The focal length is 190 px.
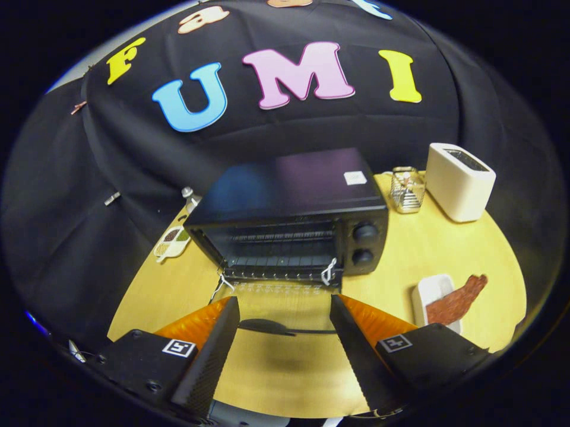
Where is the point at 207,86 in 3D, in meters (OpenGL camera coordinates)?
(-0.280, 0.543, -0.524)

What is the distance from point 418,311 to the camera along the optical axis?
22.1 cm

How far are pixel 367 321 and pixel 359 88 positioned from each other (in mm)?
763

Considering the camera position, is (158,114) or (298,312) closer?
(298,312)

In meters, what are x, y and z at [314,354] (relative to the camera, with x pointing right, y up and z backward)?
(0.049, -0.261, -0.229)

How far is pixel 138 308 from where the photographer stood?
36.3cm

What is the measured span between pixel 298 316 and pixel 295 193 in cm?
24.1

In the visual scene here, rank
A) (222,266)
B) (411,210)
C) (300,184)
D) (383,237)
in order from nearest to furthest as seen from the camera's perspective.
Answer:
(383,237) → (300,184) → (222,266) → (411,210)

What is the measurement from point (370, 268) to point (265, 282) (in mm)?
210

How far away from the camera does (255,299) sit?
1.125ft

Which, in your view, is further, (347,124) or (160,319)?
(347,124)

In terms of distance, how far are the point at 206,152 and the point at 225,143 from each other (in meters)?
0.10

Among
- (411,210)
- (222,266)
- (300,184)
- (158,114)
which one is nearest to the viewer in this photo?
(300,184)

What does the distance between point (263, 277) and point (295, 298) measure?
0.08 m

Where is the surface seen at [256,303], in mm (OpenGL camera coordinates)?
(-54, -199, -334)

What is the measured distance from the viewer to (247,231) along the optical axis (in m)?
0.43

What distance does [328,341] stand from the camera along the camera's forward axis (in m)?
0.24

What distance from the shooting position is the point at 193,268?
45.0 cm

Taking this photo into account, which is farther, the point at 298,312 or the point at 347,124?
the point at 347,124

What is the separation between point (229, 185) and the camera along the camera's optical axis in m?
0.36

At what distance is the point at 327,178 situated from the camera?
298 mm

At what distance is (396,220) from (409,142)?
1.579 ft

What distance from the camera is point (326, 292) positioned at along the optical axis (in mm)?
323
